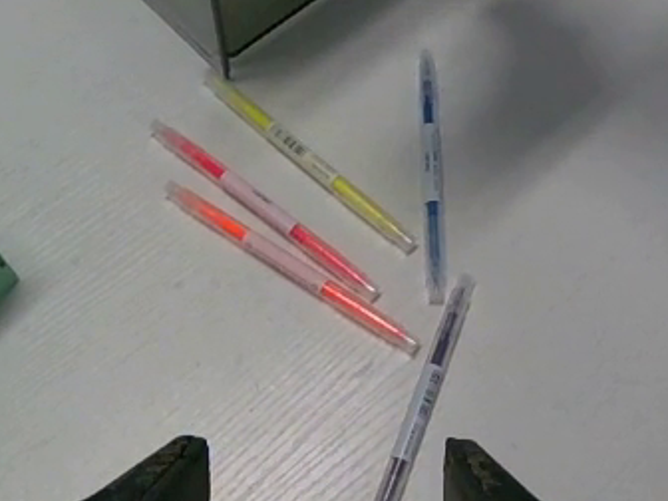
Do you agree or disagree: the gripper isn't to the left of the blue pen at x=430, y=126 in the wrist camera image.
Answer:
disagree
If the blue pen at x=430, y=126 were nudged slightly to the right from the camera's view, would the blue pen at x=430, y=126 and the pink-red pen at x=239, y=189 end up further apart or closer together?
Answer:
further apart
